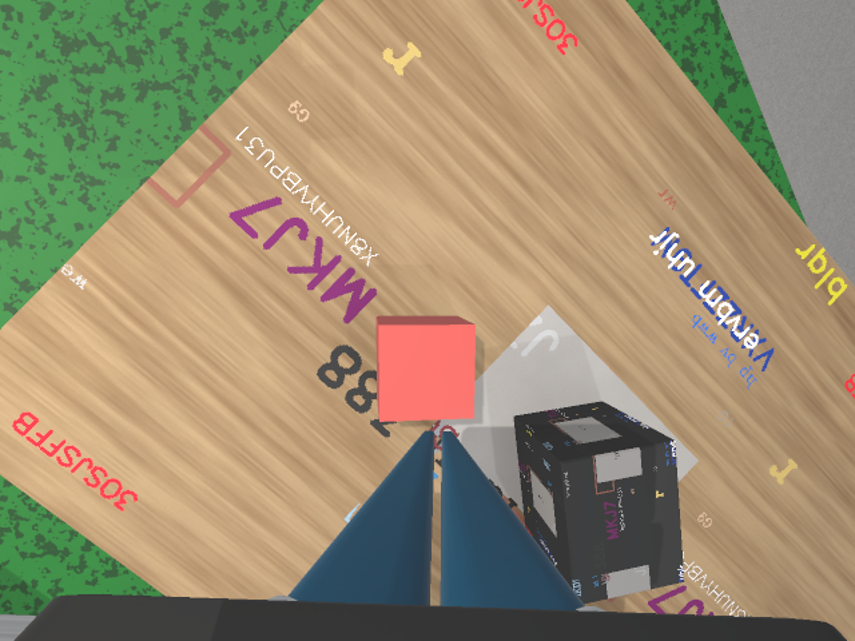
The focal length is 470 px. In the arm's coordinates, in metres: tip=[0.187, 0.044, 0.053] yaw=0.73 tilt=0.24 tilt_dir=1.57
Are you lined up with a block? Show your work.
Block: pixel (425, 367)
Spot straight below the gripper: (407, 375)
Gap right in the image ≈ 0.008 m
Gap up in the image ≈ 0.004 m
Image right, in the arm's axes = (cos(yaw), sin(yaw)) = (cos(0.73), sin(0.73)) = (0.745, 0.667)
Image up, in the arm's axes = (-sin(yaw), cos(yaw)) = (-0.667, 0.745)
Move = gap right × image right + gap up × image up = 0.008 × (0.745, 0.667) + 0.004 × (-0.667, 0.745) = (0.003, 0.008) m
Target = tip + move = (0.187, 0.044) + (0.003, 0.008) = (0.190, 0.052) m
Distance to move = √(0.003² + 0.008²) = 0.009 m
Lined up (within 0.02 m)? 0.009 < 0.02, so yes
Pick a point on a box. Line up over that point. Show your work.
Box: pixel (601, 498)
Spot straight below the gripper: (407, 375)
Gap right in the image ≈ 0.080 m
Gap up in the image ≈ -0.049 m
Image right, in the arm's axes = (cos(yaw), sin(yaw)) = (cos(0.73), sin(0.73)) = (0.745, 0.667)
Image up, in the arm's axes = (-sin(yaw), cos(yaw)) = (-0.667, 0.745)
Move = gap right × image right + gap up × image up = 0.080 × (0.745, 0.667) + (-0.049) × (-0.667, 0.745) = (0.092, 0.017) m
Target = tip + move = (0.187, 0.044) + (0.092, 0.017) = (0.279, 0.061) m
Distance to move = √(0.092² + 0.017²) = 0.094 m
Lined up already (within 0.02 m)? 0.094 ≥ 0.02, so no
